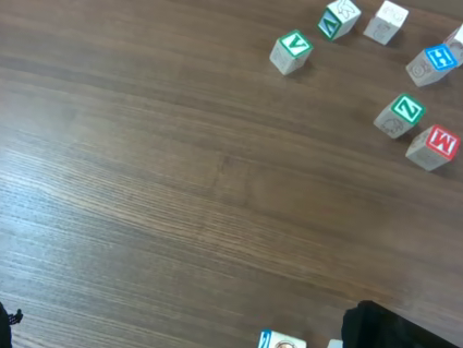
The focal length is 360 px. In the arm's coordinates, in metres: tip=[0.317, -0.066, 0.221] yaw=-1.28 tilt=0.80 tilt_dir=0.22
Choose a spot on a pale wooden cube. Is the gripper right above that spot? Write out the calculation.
Pale wooden cube: pixel (433, 151)
Spot straight below the gripper: (163, 322)
Offset right in the picture ≈ 0.269 m
Offset up in the picture ≈ 0.164 m
Picture right, in the arm's axes = (cos(yaw), sin(yaw)) = (cos(-1.28), sin(-1.28)) = (0.287, -0.958)
Picture up, in the arm's axes = (-sin(yaw), cos(yaw)) = (0.958, 0.287)
Move = offset right × picture right + offset up × picture up = 0.269 × (0.287, -0.958) + 0.164 × (0.958, 0.287) = (0.234, -0.211) m
Goal = tip + move = (0.317, -0.066) + (0.234, -0.211) = (0.551, -0.277) m
Distance to move = √(0.234² + (-0.211)²) = 0.315 m
Lined up (within 0.02 m)? 0.315 ≥ 0.02, so no
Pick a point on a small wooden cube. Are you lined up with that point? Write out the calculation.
Small wooden cube: pixel (292, 49)
Spot straight below the gripper: (163, 322)
Offset right in the picture ≈ 0.133 m
Offset up in the picture ≈ 0.280 m
Picture right, in the arm's axes = (cos(yaw), sin(yaw)) = (cos(-1.28), sin(-1.28)) = (0.287, -0.958)
Picture up, in the arm's axes = (-sin(yaw), cos(yaw)) = (0.958, 0.287)
Move = offset right × picture right + offset up × picture up = 0.133 × (0.287, -0.958) + 0.280 × (0.958, 0.287) = (0.306, -0.047) m
Goal = tip + move = (0.317, -0.066) + (0.306, -0.047) = (0.623, -0.113) m
Distance to move = √(0.306² + (-0.047)²) = 0.310 m
Lined up (within 0.02 m)? 0.310 ≥ 0.02, so no
